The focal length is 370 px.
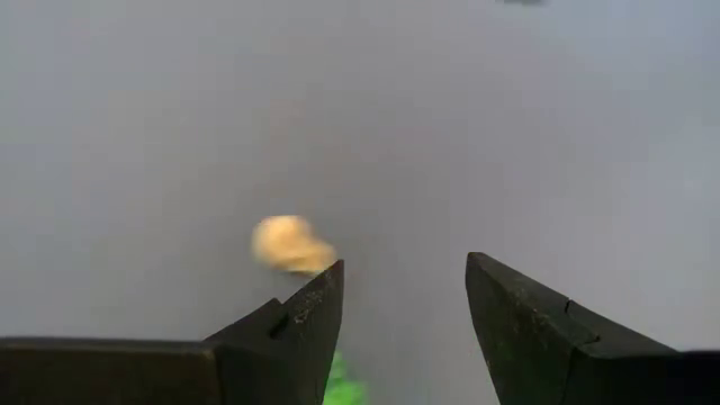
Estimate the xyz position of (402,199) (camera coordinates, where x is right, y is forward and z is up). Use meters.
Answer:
(0.015, 0.141, 0.003)

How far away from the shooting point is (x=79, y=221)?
0.108 meters

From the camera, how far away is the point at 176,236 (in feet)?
0.374

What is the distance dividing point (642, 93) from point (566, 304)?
0.205 metres

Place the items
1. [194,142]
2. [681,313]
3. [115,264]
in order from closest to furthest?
[115,264] < [194,142] < [681,313]

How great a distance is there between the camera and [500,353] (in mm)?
82

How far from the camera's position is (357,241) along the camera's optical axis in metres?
0.130

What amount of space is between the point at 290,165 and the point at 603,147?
0.158 metres

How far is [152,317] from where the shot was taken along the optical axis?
0.104m

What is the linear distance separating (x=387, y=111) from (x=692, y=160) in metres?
0.178

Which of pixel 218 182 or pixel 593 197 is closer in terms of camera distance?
pixel 218 182

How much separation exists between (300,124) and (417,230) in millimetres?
61

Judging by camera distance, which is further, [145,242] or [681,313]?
[681,313]

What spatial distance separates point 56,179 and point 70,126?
0.019m

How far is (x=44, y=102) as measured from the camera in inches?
4.67

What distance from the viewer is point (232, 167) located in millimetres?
128

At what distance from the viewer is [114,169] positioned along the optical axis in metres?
0.117

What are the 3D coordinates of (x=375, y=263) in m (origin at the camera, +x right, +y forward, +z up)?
(0.004, 0.128, -0.020)

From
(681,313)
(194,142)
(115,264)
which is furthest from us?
(681,313)

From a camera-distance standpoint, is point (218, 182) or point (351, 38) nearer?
point (218, 182)

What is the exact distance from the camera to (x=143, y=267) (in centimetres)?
10.8

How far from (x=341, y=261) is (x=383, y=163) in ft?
0.177

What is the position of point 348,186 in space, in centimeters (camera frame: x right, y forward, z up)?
(-0.6, 13.7, 0.8)
